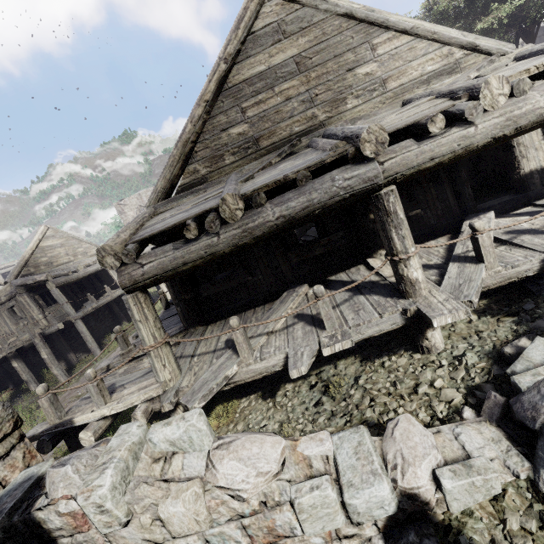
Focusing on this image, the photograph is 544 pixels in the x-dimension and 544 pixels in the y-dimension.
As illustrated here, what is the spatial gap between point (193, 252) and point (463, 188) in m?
6.11

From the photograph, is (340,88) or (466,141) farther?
(340,88)

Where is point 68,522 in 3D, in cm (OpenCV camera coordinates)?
(-195, 240, 261)

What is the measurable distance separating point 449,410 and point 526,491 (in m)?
1.06

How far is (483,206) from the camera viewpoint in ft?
21.0

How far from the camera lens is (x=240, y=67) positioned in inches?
231

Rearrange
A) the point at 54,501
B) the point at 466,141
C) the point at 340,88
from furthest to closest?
the point at 340,88 > the point at 466,141 > the point at 54,501

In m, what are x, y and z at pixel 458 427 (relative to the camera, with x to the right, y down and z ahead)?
(2.16, 1.81, 3.16)

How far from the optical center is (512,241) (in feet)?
15.6

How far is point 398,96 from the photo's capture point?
19.5 feet

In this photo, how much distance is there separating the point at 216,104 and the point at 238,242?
12.4 feet

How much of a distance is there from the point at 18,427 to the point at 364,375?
5.08 meters

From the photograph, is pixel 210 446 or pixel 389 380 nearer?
pixel 210 446

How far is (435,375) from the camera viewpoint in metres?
4.13

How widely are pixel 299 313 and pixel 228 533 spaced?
135 inches

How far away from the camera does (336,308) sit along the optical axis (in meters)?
5.10

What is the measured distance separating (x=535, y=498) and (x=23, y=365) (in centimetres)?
1973

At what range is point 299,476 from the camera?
2852 millimetres

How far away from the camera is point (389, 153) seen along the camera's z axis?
4141 mm

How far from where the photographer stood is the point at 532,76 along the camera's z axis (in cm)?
434

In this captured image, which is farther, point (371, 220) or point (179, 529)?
point (371, 220)

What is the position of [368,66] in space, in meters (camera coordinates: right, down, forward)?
(2.05, -4.37, 5.79)

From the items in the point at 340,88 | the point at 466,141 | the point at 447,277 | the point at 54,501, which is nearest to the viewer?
the point at 54,501
